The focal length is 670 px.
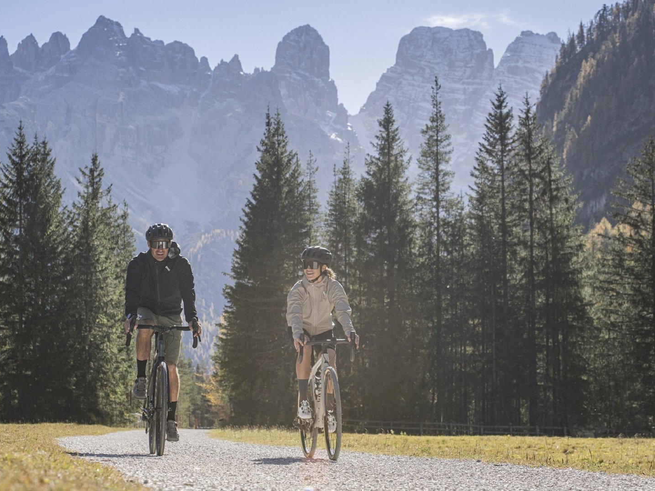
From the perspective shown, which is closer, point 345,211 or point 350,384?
point 350,384

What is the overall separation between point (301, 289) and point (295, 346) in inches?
29.6

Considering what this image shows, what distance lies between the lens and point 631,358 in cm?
3455

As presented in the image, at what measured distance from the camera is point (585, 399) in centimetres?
3715

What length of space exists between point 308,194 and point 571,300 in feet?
50.4

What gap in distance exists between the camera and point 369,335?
3480cm

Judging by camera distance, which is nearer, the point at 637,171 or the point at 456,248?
the point at 637,171

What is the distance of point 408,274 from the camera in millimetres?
37031

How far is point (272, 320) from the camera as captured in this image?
3273 cm

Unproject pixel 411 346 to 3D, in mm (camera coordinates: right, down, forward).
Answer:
(4413, 5286, 35032)

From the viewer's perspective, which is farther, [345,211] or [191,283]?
[345,211]

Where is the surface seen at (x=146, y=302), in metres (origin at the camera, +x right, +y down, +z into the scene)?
(-2.29, 0.72, 8.57)

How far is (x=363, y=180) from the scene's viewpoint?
38.5m

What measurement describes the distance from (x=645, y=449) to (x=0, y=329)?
2718 cm

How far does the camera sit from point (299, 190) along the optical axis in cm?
3623

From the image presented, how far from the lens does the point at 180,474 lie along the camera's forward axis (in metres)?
6.39

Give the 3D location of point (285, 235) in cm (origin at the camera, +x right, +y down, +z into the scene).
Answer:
(-208, -49, 3374)

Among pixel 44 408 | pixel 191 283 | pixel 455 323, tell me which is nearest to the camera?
pixel 191 283

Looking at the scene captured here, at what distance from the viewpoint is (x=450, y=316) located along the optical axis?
44604mm

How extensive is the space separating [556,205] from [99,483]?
35.7 metres

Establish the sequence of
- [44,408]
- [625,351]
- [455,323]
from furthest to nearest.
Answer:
[455,323] → [625,351] → [44,408]

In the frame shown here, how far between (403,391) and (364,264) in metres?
7.59

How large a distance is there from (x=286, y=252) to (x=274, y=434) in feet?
51.1
